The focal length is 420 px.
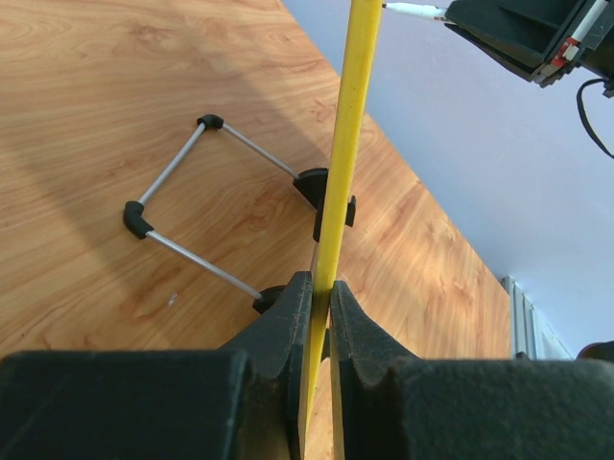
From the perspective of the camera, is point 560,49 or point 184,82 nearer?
point 560,49

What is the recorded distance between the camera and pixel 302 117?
1.647ft

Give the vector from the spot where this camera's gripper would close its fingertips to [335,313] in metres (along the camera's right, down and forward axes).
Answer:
(0.002, 0.001, -0.044)

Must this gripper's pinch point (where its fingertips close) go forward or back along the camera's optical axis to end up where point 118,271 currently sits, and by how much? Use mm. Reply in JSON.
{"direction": "forward", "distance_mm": 87}

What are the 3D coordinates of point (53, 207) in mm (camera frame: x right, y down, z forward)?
(-138, -12, 230)

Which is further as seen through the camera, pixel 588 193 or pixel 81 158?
pixel 588 193

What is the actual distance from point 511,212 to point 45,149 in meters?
0.692

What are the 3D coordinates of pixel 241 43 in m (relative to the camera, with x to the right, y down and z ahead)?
(-0.077, -0.220, 0.491)

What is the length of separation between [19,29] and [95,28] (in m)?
0.061

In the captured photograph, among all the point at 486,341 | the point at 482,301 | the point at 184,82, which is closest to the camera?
the point at 184,82

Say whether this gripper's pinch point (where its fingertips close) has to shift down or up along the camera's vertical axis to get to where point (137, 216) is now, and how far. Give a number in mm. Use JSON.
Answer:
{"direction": "up", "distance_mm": 29}

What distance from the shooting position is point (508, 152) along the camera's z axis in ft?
2.218

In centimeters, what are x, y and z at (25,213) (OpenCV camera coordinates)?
(-14.6, -0.9, 21.8)

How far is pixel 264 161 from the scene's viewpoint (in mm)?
395

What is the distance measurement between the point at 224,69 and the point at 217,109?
0.238 feet

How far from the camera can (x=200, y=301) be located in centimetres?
26.5

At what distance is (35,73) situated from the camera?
0.877 ft

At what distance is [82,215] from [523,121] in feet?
2.131

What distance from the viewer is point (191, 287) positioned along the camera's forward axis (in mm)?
265

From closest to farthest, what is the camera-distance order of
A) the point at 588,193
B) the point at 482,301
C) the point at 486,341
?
the point at 486,341 → the point at 482,301 → the point at 588,193

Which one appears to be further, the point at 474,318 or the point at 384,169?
the point at 384,169

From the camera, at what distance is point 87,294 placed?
21.8 centimetres

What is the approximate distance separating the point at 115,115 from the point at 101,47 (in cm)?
6.7

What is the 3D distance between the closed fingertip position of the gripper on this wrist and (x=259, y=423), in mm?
104

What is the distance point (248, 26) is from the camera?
53.2 centimetres

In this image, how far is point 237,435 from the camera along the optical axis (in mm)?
34

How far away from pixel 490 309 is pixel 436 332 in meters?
0.200
